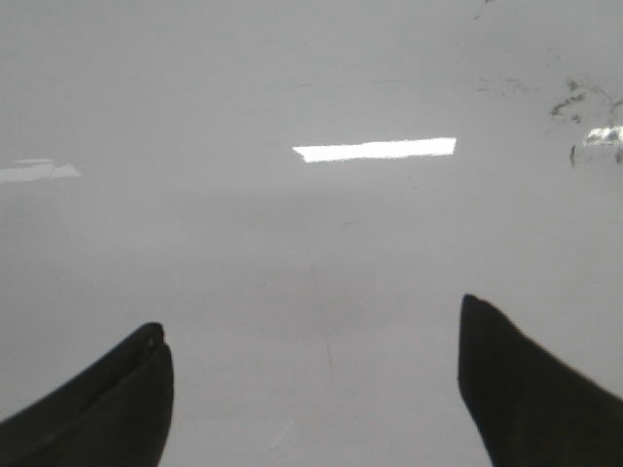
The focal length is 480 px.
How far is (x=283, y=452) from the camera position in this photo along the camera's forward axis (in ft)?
1.221

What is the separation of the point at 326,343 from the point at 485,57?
233 millimetres

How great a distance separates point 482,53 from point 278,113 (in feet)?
0.482

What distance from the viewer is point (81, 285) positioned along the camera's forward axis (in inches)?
14.47

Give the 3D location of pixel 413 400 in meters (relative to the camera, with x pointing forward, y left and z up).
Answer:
(0.361, -0.079, -0.134)

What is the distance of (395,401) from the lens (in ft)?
1.189

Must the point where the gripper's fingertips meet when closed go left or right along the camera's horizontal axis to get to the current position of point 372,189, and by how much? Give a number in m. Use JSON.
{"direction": "right", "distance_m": 0.043}

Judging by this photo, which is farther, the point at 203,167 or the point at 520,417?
the point at 203,167

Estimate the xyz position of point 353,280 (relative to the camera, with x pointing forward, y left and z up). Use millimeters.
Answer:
(355, -34, -43)

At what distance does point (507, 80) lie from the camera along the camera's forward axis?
1.095 feet

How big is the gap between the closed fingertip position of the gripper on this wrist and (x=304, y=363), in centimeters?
25.8

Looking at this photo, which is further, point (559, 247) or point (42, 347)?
point (42, 347)

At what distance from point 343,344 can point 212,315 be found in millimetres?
101

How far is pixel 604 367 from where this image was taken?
0.350 metres

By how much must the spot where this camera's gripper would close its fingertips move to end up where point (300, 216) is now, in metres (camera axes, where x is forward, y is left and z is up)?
(0.236, 0.009, 0.036)

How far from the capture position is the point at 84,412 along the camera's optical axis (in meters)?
0.076

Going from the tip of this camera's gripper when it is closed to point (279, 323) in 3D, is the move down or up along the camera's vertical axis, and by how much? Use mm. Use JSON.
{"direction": "down", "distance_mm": 44}

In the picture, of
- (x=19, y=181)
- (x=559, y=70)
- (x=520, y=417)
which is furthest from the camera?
(x=19, y=181)

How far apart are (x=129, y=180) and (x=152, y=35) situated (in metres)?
0.106

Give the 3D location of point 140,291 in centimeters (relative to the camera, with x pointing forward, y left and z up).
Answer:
(36.5, 12.7, -5.2)

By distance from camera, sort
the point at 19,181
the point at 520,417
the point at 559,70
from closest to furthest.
the point at 520,417, the point at 559,70, the point at 19,181

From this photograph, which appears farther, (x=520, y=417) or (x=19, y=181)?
(x=19, y=181)

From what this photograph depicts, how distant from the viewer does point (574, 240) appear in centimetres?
34.1

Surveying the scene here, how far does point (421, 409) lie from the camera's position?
0.362 meters

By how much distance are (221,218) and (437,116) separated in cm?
17.2

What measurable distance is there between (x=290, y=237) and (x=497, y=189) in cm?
15.2

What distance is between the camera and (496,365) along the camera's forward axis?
0.095 meters
